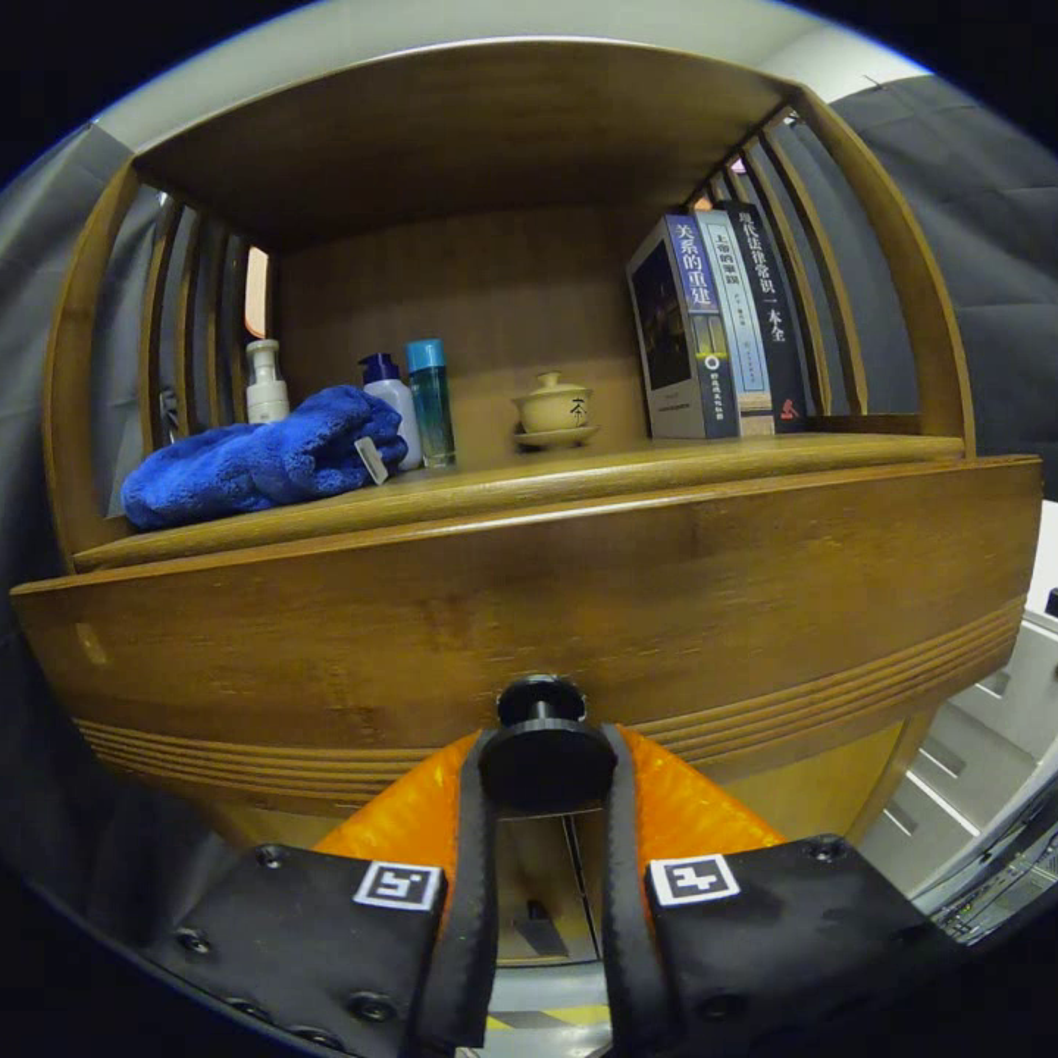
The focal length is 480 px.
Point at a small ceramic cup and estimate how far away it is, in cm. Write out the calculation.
Pixel: (554, 409)
Endpoints: (518, 405), (589, 396)
Span in the image = sqrt((589 - 518)^2 + (405 - 396)^2) = 72 px
Actual span: about 7.4 cm
Distance = focal length * actual span / span in the image = 480 * 7.4 / 72 = 49.3 cm
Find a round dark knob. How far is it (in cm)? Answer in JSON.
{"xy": [547, 758], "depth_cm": 11.7}
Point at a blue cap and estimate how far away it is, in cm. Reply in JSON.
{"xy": [423, 350], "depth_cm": 43.8}
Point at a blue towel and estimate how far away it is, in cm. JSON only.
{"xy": [240, 468], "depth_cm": 23.4}
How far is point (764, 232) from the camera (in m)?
0.329
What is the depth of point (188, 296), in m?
0.280
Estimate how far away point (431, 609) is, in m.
0.154
